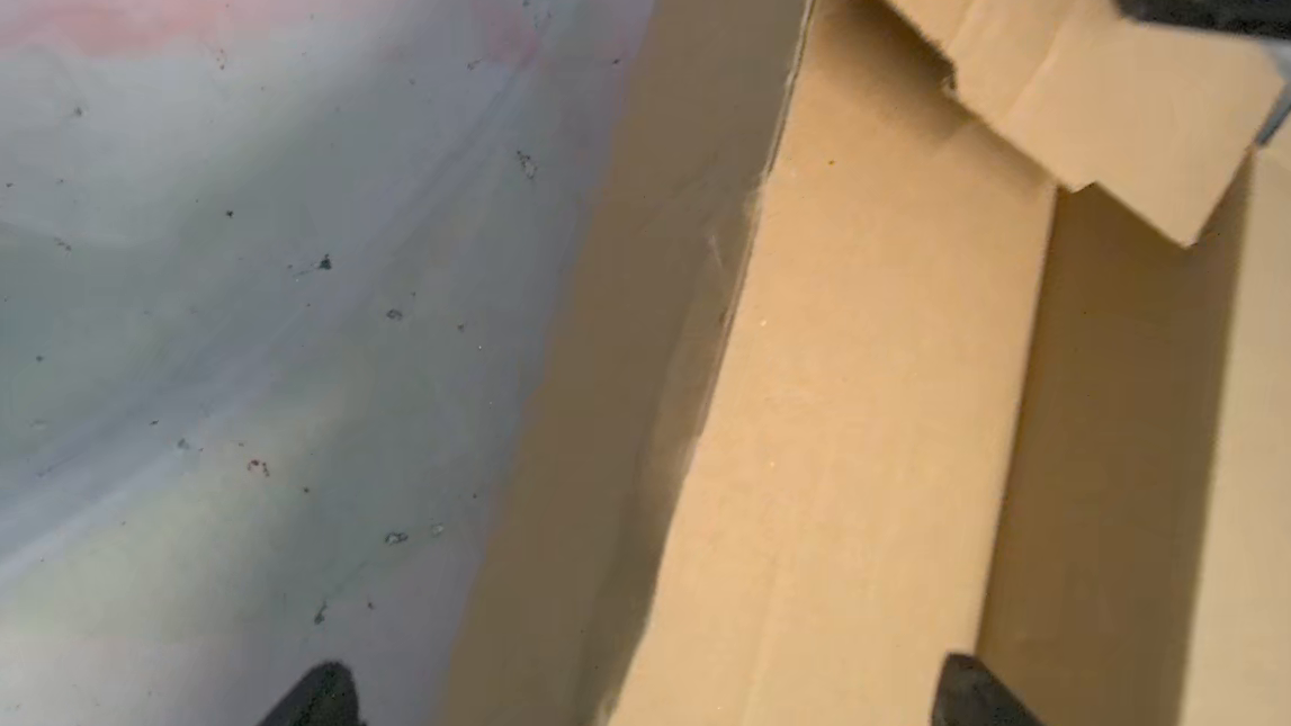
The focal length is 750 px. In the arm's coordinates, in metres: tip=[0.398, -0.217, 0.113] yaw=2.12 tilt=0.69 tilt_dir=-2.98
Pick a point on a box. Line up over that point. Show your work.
Box: pixel (790, 513)
Spot straight below the gripper: (507, 545)
Error right in the image ≈ 0.068 m
Error up in the image ≈ 0.005 m
Image right, in the arm's axes = (cos(yaw), sin(yaw)) = (cos(2.12), sin(2.12)) = (-0.522, 0.853)
Image up, in the arm's axes = (-sin(yaw), cos(yaw)) = (-0.853, -0.522)
Move = error right × image right + error up × image up = 0.068 × (-0.522, 0.853) + 0.005 × (-0.853, -0.522) = (-0.040, 0.055) m
Goal = tip + move = (0.398, -0.217) + (-0.040, 0.055) = (0.358, -0.162) m
Length of the move = √((-0.040)² + 0.055²) = 0.068 m
Lined up to begin with (within 0.02 m)? 0.068 ≥ 0.02, so no
